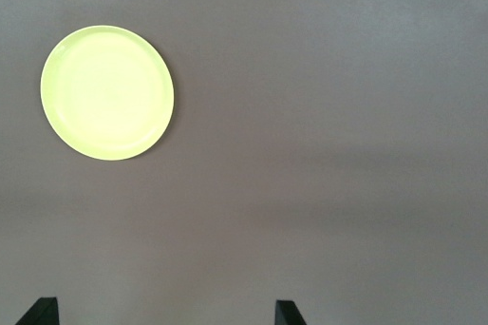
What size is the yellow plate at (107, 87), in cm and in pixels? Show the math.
True size ≈ 18.6 cm
Edges: (107, 26), (107, 159)
Apparent size = 159 - 26 = 133 px
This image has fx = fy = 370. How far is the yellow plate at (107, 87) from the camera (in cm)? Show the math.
Depth = focal length * true size / apparent size = 370 * 18.6 / 133 = 51.7 cm
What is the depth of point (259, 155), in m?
0.559
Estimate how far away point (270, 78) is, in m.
0.523
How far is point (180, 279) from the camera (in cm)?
63.0
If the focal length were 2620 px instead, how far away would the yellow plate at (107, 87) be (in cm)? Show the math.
Depth = focal length * true size / apparent size = 2620 * 18.6 / 133 = 366.4 cm
